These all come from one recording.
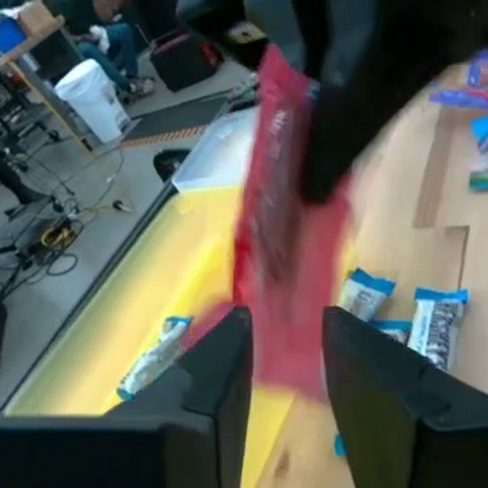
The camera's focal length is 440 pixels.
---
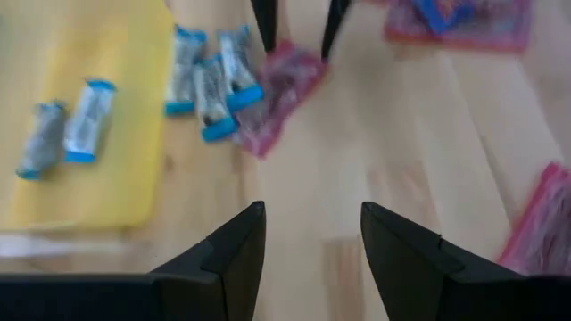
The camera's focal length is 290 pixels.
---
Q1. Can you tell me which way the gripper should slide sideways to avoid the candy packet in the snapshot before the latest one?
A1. Left.

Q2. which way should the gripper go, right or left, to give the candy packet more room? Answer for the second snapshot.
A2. Right.

